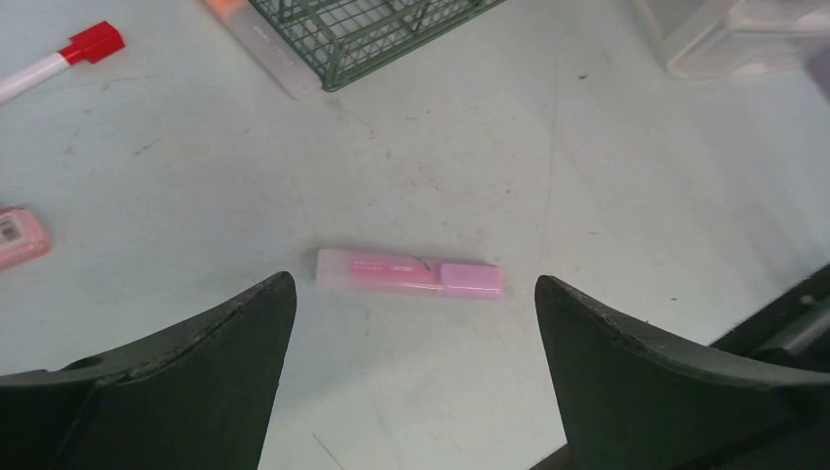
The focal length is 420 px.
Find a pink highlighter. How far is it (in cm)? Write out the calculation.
Position in the image: (349, 269)
Edges: (317, 267), (502, 282)
Span in the image = √((502 - 317)² + (282 - 267)²) = 186 px
True span ≈ 11.5 cm
Distance = focal length · true span / span in the image = 420 · 11.5 / 186 = 26.0 cm
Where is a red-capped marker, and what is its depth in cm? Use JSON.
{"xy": [99, 41], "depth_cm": 24.8}
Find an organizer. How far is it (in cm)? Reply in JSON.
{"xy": [352, 38], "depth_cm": 26.5}
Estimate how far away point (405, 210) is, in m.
0.28
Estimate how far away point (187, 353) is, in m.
0.08
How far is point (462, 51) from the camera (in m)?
0.35
